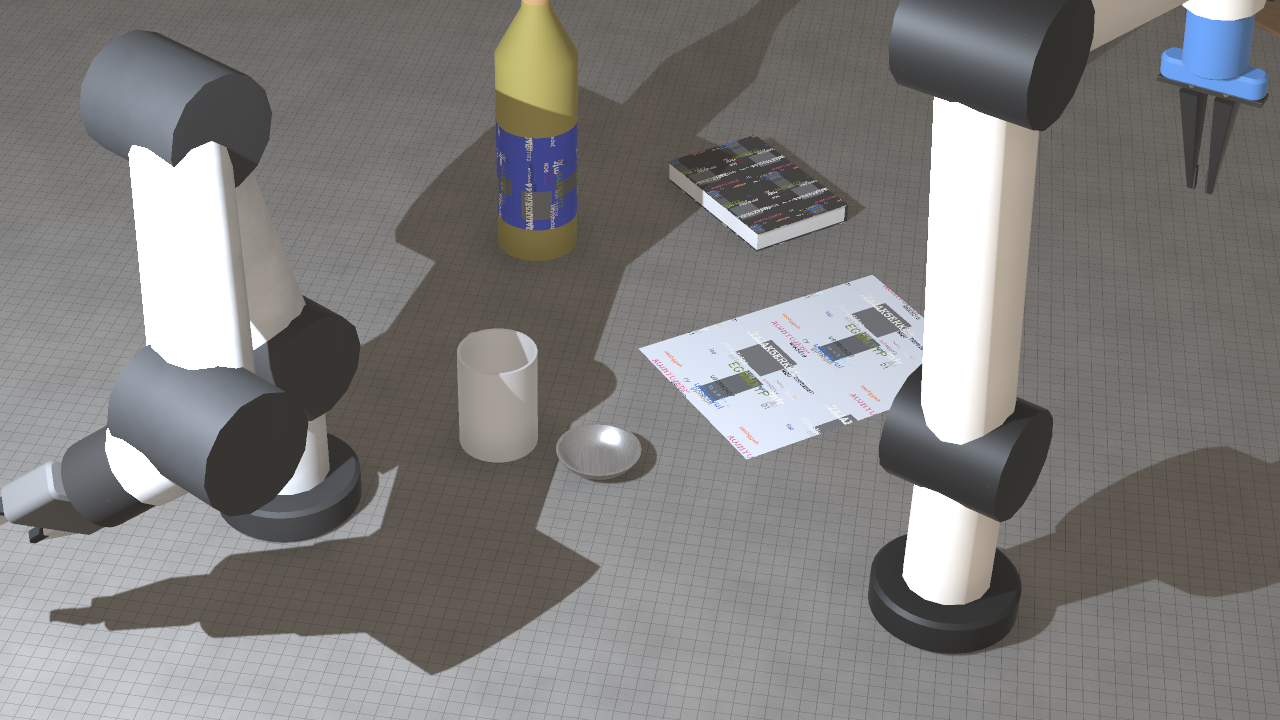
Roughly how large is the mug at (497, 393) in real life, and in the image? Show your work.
Real size ≈ 12.9 cm
Edges: (495, 328), (500, 462)
Size in the image = √((500 − 495)² + (462 − 328)²) = 134 px
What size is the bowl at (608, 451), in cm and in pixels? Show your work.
Real size ≈ 8.1 cm
Edges: (556, 451), (640, 451)
Size in the image = 640 − 556 = 84 px
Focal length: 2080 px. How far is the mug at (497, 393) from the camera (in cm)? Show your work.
Distance from the camera = focal length × real size ÷ size in the image = 2080 × 12.9 ÷ 134 = 200.2 cm
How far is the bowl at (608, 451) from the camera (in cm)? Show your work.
Distance from the camera = focal length × real size ÷ size in the image = 2080 × 8.1 ÷ 84 = 200.6 cm
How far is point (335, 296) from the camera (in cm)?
222.6
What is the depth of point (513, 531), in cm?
192.0
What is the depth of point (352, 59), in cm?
266.4
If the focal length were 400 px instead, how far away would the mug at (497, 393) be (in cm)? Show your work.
Distance from the camera = focal length × real size ÷ size in the image = 400 × 12.9 ÷ 134 = 38.5 cm
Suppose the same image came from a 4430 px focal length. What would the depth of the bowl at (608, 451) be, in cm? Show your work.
Distance from the camera = focal length × real size ÷ size in the image = 4430 × 8.1 ÷ 84 = 427.2 cm
